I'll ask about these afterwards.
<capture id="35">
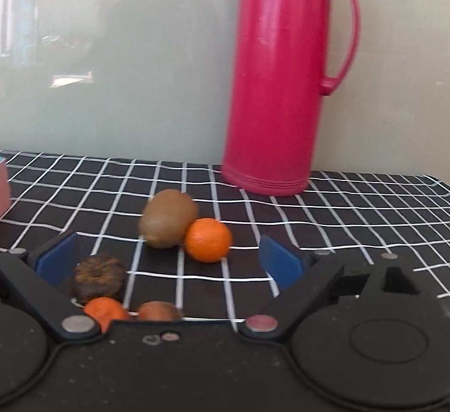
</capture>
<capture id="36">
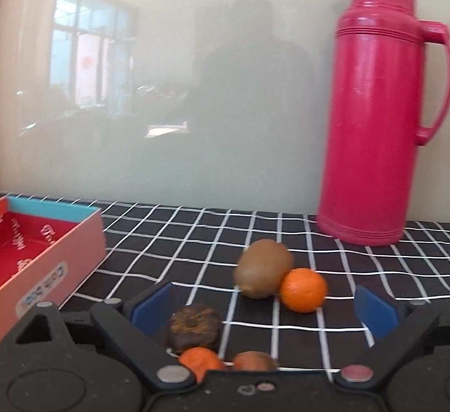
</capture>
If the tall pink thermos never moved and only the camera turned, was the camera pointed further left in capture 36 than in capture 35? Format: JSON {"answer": "yes"}
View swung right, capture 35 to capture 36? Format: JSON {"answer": "no"}
